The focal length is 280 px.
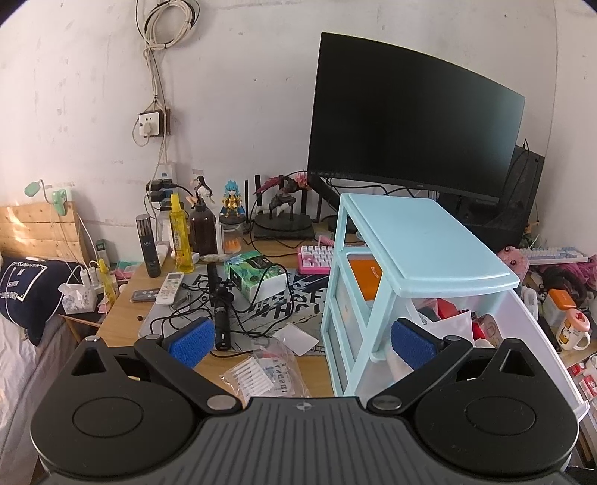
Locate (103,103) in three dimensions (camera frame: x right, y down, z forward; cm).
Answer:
(-72.6, -54.7, 68.4)

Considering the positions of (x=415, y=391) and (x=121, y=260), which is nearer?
(x=415, y=391)

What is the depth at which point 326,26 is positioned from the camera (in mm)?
637

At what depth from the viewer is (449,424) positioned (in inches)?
1.88

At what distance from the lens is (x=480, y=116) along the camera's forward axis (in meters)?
0.528

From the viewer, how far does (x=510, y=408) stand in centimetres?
4.7

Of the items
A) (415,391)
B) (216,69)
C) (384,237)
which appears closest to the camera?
(415,391)

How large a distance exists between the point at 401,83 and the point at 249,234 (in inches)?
23.83

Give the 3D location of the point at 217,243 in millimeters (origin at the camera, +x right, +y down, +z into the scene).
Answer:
(-233, -34, 710)

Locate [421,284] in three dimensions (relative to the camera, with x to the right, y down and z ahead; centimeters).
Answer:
(9.3, 2.3, 21.2)

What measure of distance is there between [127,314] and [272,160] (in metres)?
0.631

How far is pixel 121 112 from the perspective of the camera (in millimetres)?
716

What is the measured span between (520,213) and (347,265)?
87.3cm

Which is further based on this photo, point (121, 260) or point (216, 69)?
point (121, 260)

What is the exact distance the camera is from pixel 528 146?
2.762ft

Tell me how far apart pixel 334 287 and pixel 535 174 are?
902mm

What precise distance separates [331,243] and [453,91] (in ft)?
1.783

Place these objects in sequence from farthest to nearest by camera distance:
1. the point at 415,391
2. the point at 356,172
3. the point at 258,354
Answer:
the point at 356,172 → the point at 258,354 → the point at 415,391

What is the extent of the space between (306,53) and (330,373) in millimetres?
854

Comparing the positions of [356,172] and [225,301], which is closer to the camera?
[225,301]

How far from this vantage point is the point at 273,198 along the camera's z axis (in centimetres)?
85.3

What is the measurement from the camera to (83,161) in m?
0.784

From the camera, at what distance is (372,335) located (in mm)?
263
